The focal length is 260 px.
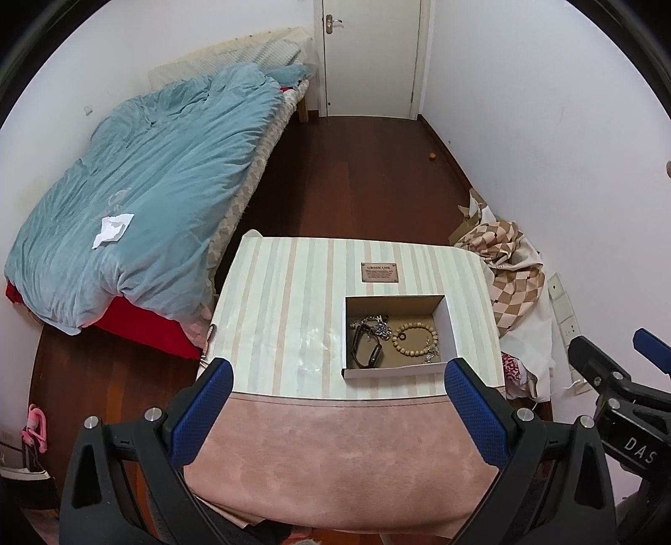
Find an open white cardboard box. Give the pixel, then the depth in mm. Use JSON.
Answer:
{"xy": [449, 327], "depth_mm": 395}

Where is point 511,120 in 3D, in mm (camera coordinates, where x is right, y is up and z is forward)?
(805, 759, 807)

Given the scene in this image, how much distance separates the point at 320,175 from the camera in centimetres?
149.4

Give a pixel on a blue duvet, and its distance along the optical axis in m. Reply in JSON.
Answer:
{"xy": [139, 201], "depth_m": 0.445}

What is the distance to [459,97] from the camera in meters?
1.228

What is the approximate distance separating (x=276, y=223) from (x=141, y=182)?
2.448ft

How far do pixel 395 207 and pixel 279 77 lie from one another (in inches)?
48.11

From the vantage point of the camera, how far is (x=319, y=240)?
0.583m

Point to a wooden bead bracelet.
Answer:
(415, 338)

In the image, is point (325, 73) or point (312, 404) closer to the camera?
point (312, 404)

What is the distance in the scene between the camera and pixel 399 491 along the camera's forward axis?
0.302 metres

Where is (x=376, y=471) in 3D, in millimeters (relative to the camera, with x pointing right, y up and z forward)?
(62, -295, 324)

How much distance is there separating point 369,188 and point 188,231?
1.161 metres

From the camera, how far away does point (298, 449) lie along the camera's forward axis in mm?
347

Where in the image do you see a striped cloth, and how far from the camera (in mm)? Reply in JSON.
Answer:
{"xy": [289, 302], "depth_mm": 496}

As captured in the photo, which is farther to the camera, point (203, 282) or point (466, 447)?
point (203, 282)

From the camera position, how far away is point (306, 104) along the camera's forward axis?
6.383ft

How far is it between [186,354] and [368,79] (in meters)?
2.423

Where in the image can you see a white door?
(371, 55)

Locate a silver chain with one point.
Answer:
(373,325)

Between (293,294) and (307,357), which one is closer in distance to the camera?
(307,357)

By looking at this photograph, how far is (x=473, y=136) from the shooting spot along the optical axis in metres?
1.192

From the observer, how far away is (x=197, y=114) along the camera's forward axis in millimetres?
989
